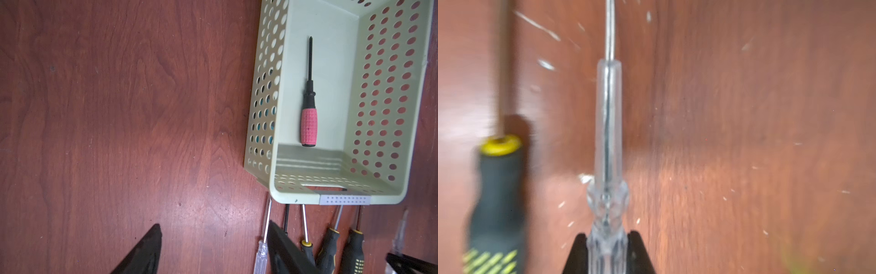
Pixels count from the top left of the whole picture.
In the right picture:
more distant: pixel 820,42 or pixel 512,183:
Pixel 820,42.
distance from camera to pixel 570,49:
100 millimetres.
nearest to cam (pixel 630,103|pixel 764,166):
Pixel 630,103.
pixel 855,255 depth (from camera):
196 millimetres.
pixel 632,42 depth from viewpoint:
105 millimetres.
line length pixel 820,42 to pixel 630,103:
91 millimetres.
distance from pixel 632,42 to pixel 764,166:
94 millimetres.
